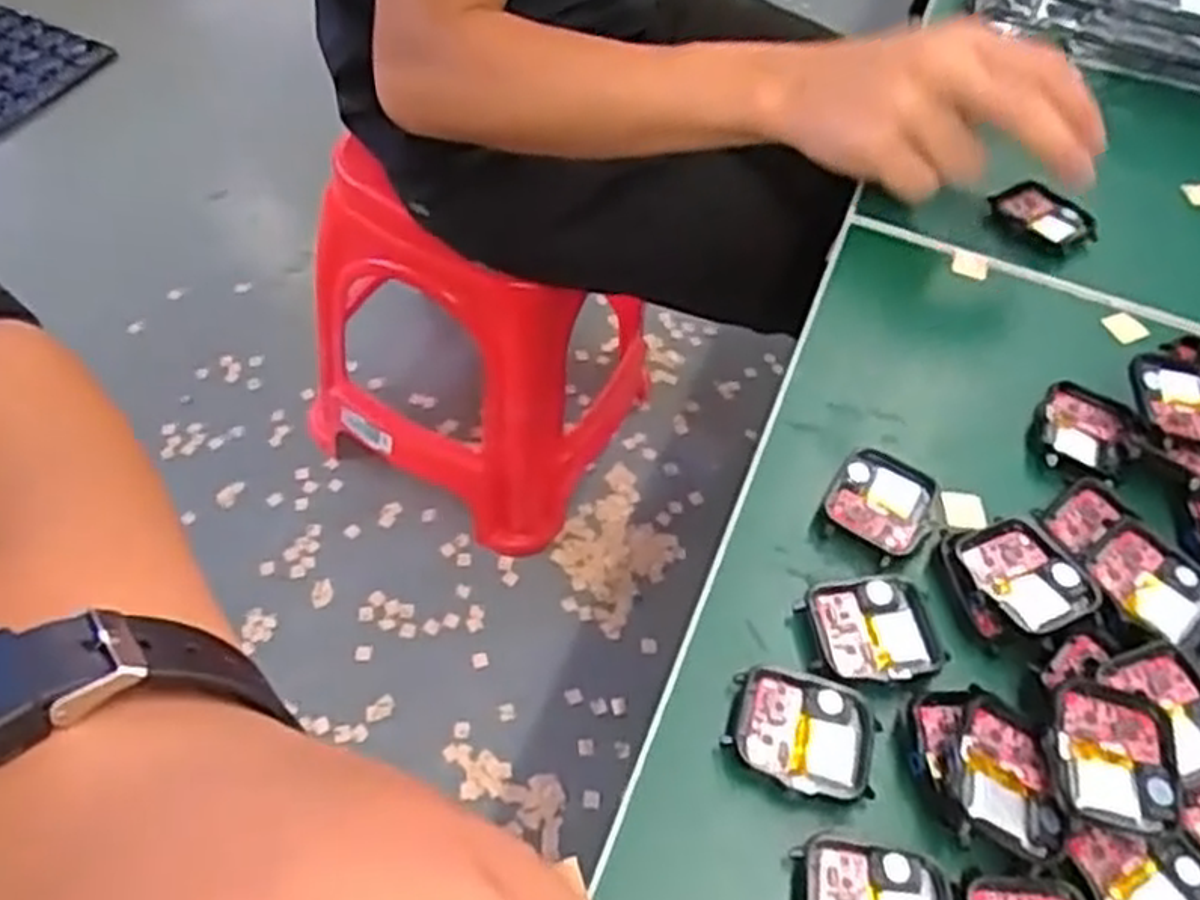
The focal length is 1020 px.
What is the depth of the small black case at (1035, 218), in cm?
51.7
